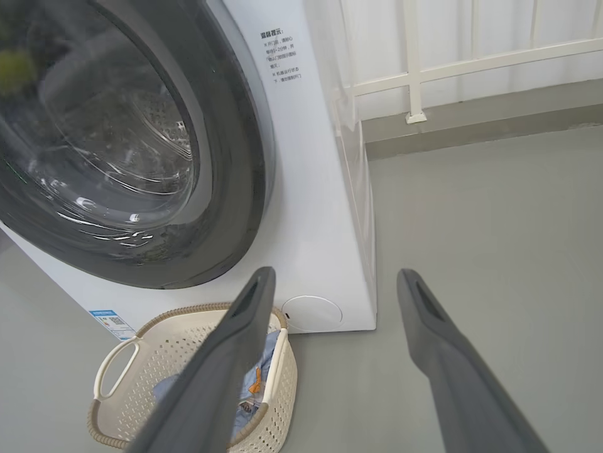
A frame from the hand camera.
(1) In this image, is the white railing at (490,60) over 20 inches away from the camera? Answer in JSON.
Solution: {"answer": true}
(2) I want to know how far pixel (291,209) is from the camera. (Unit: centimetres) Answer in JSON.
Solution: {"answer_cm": 40.7}
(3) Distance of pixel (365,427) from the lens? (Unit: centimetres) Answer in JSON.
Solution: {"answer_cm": 43.7}
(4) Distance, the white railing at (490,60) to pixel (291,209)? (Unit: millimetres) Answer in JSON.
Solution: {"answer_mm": 960}
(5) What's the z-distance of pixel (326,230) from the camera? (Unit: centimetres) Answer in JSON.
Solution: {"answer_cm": 41.6}
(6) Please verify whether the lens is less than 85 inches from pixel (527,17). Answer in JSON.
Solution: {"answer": true}
